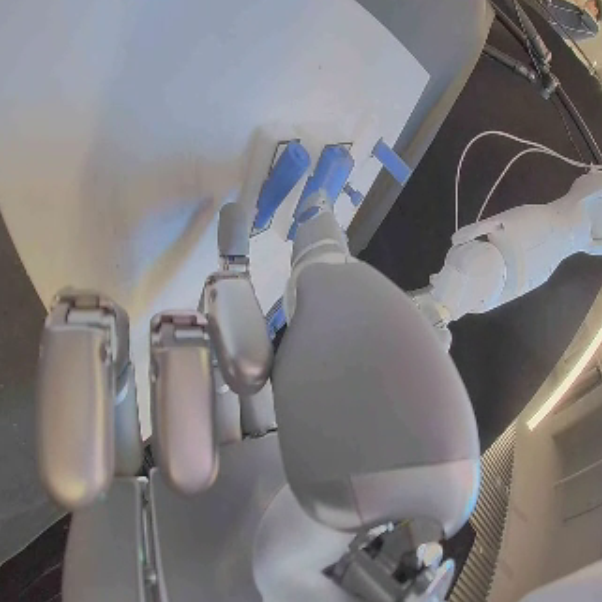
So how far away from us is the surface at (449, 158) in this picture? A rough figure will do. About 61 centimetres
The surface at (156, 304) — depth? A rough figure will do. About 14 centimetres
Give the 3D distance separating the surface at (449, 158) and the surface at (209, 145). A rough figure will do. About 74 centimetres
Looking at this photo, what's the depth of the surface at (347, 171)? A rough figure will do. About 15 centimetres
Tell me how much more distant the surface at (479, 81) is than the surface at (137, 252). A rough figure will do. About 39 centimetres
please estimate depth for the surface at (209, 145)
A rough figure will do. About 10 centimetres
